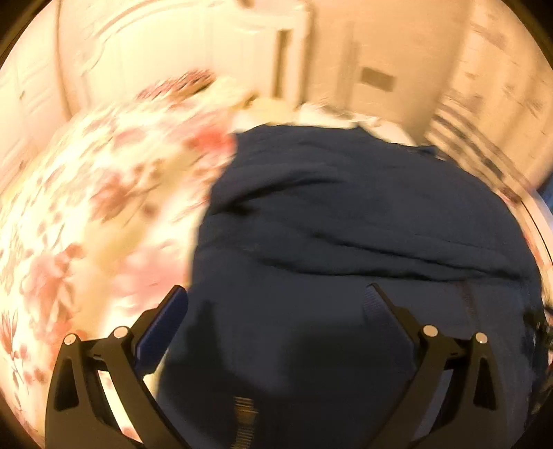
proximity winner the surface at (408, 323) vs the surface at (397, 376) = the surface at (408, 323)
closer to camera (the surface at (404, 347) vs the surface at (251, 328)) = the surface at (404, 347)
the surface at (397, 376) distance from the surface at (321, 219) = 0.129 metres
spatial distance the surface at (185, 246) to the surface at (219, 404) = 0.129 metres
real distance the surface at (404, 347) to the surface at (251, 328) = 0.090 metres
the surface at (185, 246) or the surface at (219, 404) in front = the surface at (219, 404)
